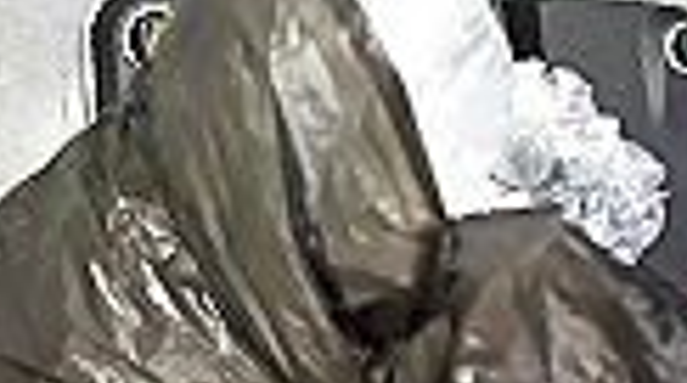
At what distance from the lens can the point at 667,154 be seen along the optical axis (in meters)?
0.558

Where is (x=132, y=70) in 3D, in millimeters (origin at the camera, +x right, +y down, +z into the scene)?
(-166, -95, 404)

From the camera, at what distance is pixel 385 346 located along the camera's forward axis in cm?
12.4

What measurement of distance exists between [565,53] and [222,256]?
50.6cm

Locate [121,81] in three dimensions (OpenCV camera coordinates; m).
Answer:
(-0.175, -0.086, 0.404)

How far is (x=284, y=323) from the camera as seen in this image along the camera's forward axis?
0.403 feet

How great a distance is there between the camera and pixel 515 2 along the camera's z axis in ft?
1.826

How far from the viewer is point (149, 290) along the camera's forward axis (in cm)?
13.3

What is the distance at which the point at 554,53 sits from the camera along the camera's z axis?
0.529 meters

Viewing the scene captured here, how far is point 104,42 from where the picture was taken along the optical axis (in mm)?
399

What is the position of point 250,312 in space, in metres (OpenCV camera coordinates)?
(-0.023, 0.030, 0.125)

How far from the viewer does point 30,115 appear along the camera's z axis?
64.4 centimetres

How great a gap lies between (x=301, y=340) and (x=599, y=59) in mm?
536

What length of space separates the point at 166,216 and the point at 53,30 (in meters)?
0.634

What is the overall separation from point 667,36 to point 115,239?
2.030 ft

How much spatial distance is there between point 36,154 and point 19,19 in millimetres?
166

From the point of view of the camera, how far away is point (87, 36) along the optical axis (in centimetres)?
40.6
